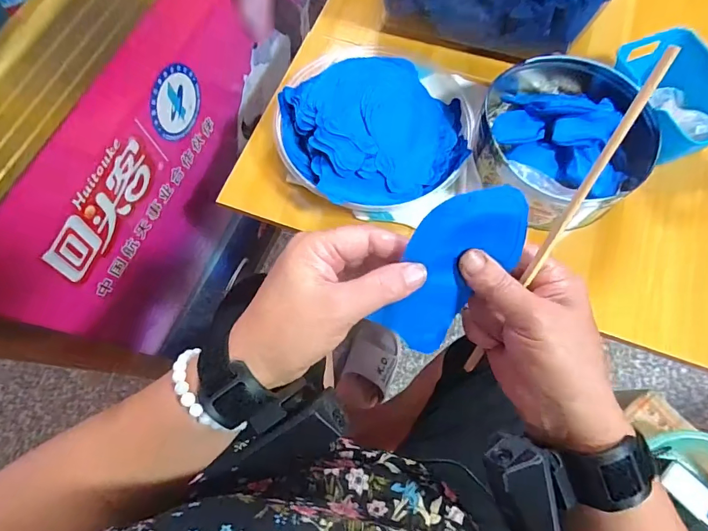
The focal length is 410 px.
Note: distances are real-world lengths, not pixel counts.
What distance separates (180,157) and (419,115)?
1.031ft

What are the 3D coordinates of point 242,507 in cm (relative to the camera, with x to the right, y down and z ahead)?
(-6.0, 13.0, 22.1)

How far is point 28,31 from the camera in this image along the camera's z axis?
0.999 feet

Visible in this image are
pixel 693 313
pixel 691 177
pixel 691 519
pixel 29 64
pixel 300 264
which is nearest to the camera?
pixel 300 264

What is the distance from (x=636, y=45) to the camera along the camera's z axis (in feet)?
1.629

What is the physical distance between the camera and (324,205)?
51.5 centimetres

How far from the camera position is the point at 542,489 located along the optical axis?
0.238 m

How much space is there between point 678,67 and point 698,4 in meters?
0.151

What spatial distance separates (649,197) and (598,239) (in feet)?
0.289

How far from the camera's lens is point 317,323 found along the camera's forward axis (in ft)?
0.747

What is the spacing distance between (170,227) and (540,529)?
1.853 feet

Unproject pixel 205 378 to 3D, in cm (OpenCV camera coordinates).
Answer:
(-8.5, 6.5, 23.7)

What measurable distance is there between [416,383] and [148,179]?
0.463m

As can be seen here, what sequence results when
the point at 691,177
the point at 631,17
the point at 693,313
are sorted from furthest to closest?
the point at 631,17, the point at 691,177, the point at 693,313

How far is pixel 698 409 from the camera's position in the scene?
0.865 metres

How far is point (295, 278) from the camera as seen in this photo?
0.781 ft

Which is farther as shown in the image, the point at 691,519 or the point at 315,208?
the point at 691,519

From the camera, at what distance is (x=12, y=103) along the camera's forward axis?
31.1 centimetres

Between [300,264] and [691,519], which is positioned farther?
[691,519]

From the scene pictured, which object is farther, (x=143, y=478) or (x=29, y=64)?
(x=29, y=64)

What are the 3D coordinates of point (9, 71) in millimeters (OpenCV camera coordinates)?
(-252, -142, 302)

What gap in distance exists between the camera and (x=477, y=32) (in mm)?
543
